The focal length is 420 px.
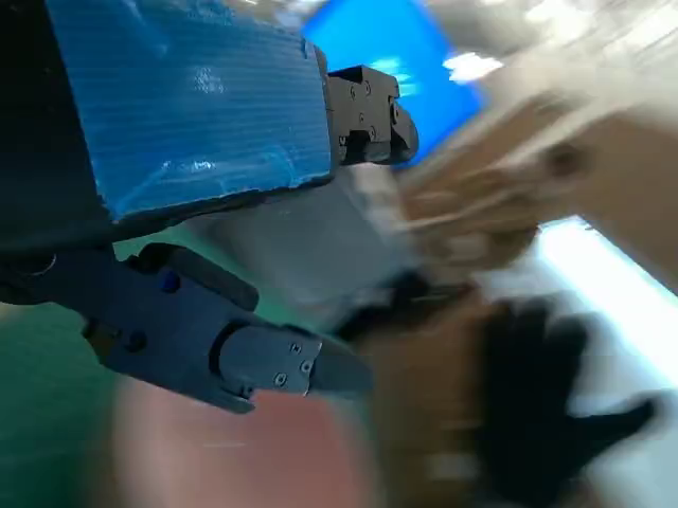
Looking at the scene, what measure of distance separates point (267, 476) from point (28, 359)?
200 mm

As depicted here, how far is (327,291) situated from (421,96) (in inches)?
30.50

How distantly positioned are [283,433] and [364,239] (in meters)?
0.883

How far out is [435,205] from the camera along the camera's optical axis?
8.439 ft

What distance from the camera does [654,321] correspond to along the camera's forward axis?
2132 millimetres

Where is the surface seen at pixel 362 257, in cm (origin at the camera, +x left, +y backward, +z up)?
(-7.5, -124.1, -0.3)

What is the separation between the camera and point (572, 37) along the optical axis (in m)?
3.023

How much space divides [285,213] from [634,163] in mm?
2455

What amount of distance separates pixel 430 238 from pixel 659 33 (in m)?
2.223

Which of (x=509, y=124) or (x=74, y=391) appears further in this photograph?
(x=509, y=124)

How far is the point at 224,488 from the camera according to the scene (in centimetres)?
32.0

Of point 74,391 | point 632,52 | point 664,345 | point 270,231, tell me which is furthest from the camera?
point 632,52

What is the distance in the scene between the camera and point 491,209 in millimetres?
2488

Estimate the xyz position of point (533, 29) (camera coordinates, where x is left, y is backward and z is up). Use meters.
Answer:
(-1.465, -3.079, 1.706)

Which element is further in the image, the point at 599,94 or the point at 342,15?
the point at 599,94

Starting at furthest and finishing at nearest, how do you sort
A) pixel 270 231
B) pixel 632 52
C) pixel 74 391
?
pixel 632 52
pixel 270 231
pixel 74 391

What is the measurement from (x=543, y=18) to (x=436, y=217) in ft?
6.136

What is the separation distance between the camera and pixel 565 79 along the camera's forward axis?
120.49 inches

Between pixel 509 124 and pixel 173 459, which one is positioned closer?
pixel 173 459

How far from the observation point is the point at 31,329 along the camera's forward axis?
0.280 meters

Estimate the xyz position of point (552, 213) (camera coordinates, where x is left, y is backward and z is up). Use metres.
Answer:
(-1.355, -2.606, 0.274)

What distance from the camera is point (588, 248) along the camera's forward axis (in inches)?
93.37

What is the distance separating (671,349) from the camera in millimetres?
2062
